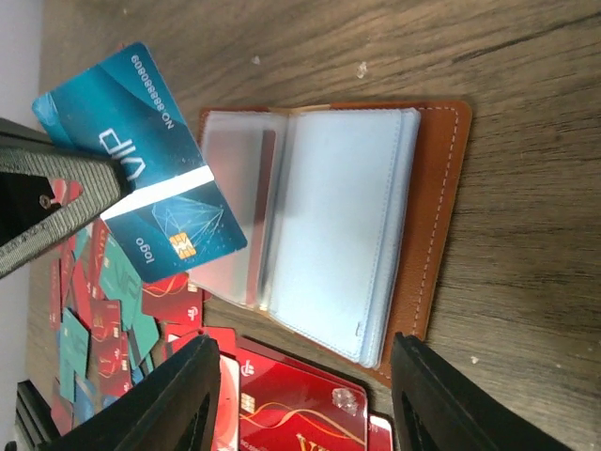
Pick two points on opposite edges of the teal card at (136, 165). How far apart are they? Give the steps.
Actual size ≈ 8.4 cm
Opposite edges: (85, 71), (192, 268)
Apparent size = √((192 − 85)² + (268 − 71)²) = 224 px
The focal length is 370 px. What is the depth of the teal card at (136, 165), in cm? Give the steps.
Distance = focal length × actual size ÷ apparent size = 370 × 8.4 ÷ 224 = 13.9 cm
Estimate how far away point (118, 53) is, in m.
0.13
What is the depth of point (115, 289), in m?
0.33
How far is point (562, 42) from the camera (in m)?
0.10
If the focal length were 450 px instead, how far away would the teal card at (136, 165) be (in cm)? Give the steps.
Distance = focal length × actual size ÷ apparent size = 450 × 8.4 ÷ 224 = 16.9 cm
